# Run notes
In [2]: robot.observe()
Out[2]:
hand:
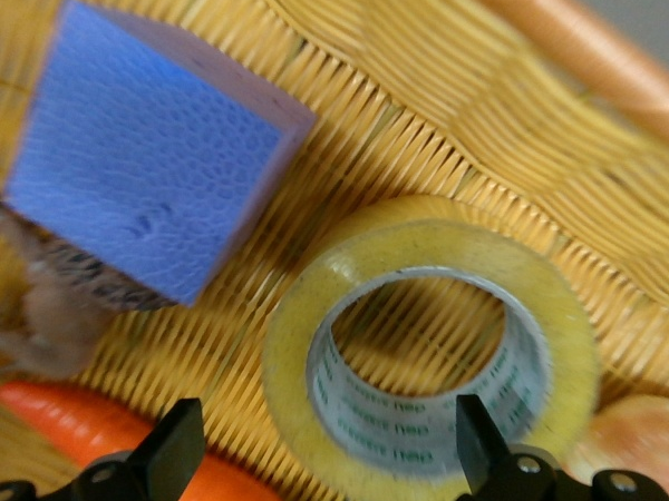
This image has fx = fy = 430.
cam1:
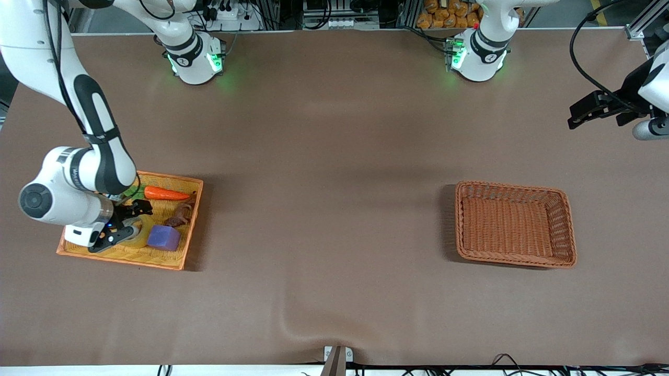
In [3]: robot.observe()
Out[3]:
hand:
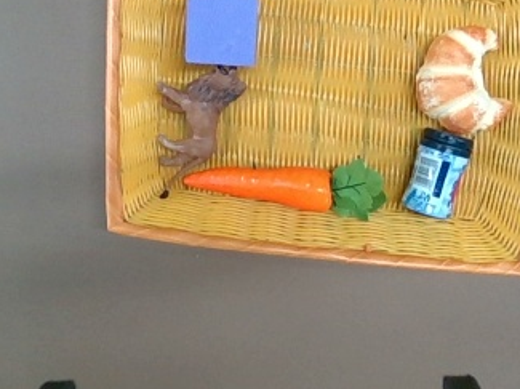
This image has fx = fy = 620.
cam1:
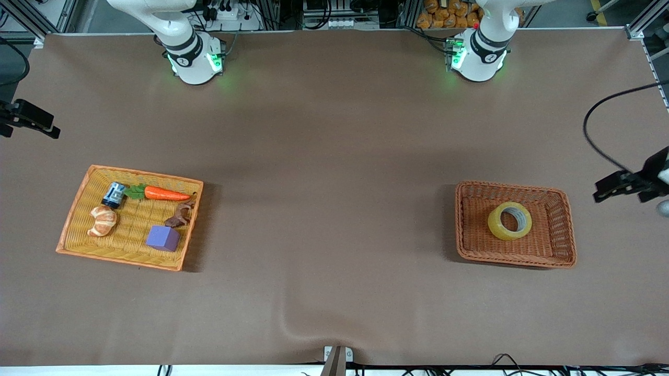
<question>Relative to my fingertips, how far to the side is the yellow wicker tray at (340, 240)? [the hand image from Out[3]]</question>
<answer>Best guess: 4.7 centimetres right.</answer>
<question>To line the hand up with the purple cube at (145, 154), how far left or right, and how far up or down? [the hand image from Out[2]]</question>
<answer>Move 4.2 centimetres left and 8.8 centimetres up.</answer>
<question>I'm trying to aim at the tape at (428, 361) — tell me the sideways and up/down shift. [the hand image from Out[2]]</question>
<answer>Shift 4.0 centimetres right and 0.8 centimetres up.</answer>
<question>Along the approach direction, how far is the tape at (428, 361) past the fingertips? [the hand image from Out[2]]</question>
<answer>2.0 centimetres more.</answer>
